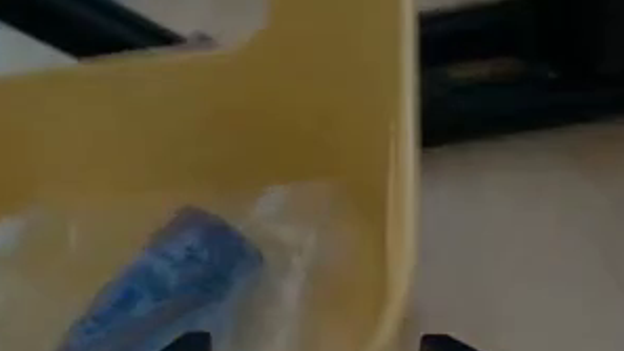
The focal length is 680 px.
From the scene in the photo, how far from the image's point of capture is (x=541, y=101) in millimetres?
284

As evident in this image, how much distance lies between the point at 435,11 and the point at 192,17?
0.482 feet

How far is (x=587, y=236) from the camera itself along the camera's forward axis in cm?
25.3

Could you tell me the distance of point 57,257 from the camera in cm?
27.9

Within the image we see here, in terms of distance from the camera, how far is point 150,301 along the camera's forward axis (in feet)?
0.749

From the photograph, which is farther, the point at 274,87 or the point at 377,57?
the point at 274,87

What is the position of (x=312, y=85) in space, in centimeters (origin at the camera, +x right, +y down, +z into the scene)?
(-0.1, -3.1, 24.7)

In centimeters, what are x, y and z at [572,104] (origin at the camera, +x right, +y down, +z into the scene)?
(10.3, -2.8, 28.5)

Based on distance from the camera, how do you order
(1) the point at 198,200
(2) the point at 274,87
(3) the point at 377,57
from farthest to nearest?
(1) the point at 198,200
(2) the point at 274,87
(3) the point at 377,57

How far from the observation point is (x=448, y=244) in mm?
262

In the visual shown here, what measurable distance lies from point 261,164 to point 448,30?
10.3cm

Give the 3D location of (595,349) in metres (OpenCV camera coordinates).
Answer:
(0.091, 0.057, 0.223)

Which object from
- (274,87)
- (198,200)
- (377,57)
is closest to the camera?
(377,57)

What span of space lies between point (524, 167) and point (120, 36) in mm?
169

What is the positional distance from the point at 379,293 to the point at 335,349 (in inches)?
1.06

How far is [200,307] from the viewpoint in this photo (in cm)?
22.9

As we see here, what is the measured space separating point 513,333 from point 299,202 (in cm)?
9.5

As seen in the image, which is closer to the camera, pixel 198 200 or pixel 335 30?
pixel 335 30

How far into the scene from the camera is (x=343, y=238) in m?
0.264

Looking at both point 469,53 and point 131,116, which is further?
point 469,53

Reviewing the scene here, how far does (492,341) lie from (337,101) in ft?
0.324

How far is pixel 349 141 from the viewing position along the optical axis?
25.9 cm

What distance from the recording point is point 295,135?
0.264 metres
